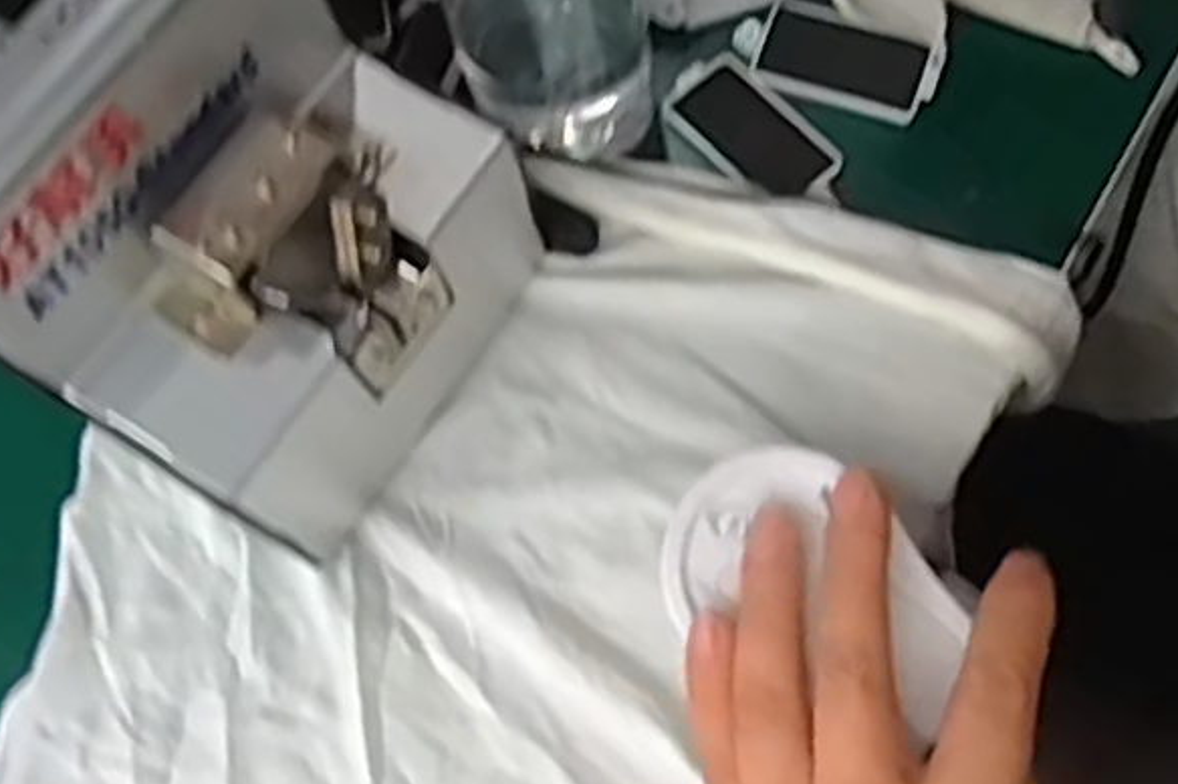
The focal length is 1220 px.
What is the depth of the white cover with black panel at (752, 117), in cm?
42.5
